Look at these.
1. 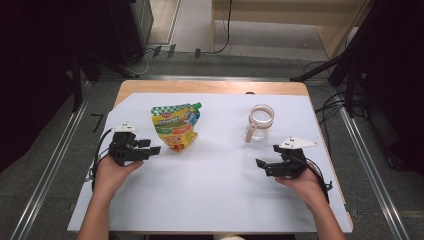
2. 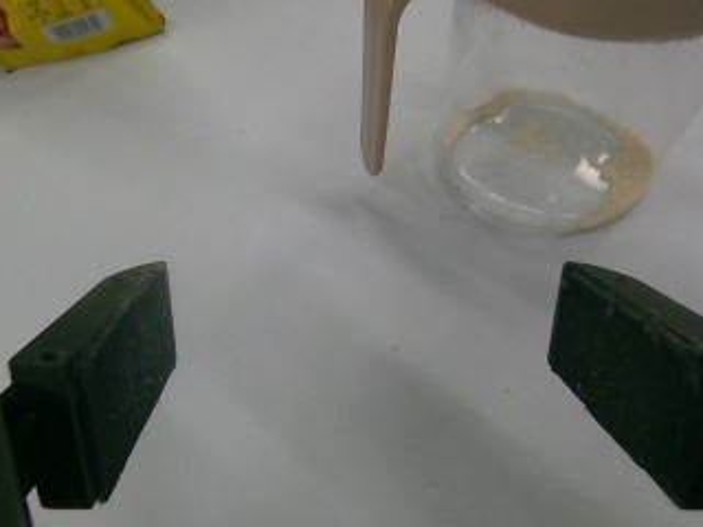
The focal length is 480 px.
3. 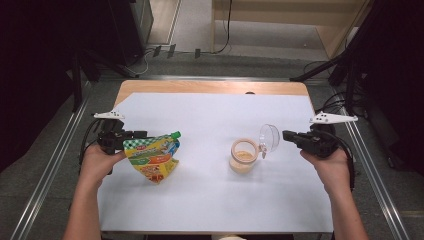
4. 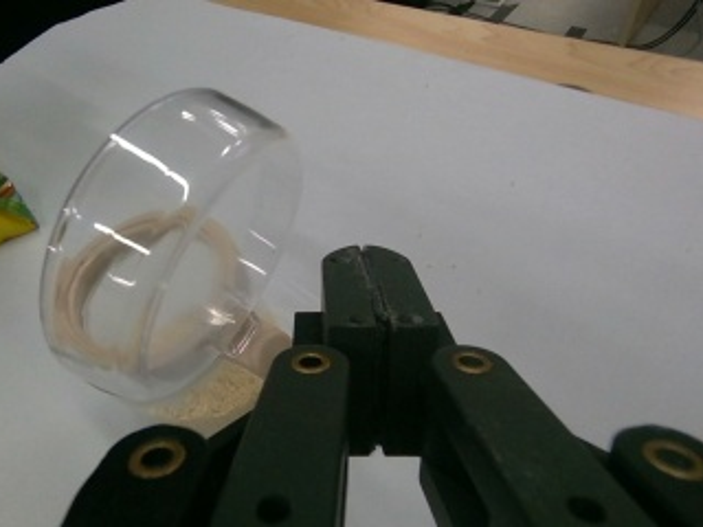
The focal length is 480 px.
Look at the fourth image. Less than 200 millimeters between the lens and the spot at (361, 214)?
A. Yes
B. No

B

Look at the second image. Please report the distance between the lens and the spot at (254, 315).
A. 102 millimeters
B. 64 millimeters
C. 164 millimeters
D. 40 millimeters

C

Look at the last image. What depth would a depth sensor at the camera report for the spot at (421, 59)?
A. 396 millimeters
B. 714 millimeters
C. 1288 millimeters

A

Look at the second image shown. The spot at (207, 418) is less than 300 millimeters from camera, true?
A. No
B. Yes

B

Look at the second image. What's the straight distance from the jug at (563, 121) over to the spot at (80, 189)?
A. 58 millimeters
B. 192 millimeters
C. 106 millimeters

B

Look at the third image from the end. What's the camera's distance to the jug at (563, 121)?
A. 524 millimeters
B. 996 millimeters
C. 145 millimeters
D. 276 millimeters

C

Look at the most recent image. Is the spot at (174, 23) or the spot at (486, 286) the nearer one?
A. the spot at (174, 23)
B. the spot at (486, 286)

B

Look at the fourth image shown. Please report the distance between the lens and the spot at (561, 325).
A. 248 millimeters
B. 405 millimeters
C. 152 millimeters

A

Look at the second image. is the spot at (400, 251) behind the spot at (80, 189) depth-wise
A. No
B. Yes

A

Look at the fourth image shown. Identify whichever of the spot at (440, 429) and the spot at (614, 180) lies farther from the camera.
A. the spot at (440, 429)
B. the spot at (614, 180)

B

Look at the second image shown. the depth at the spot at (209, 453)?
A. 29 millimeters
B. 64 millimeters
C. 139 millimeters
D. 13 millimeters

C

